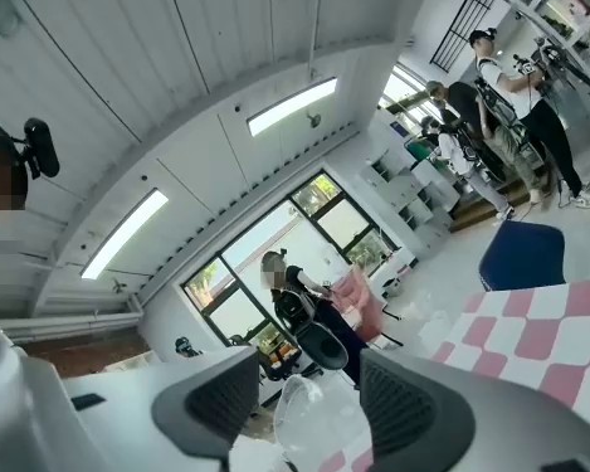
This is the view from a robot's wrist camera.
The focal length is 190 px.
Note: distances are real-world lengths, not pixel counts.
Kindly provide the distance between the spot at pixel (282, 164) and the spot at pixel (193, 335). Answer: 3.36 metres.
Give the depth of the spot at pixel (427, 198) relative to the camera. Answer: 2.83 metres.
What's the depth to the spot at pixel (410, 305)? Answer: 2.08 metres.
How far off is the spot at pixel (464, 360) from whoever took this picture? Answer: 0.25 metres.
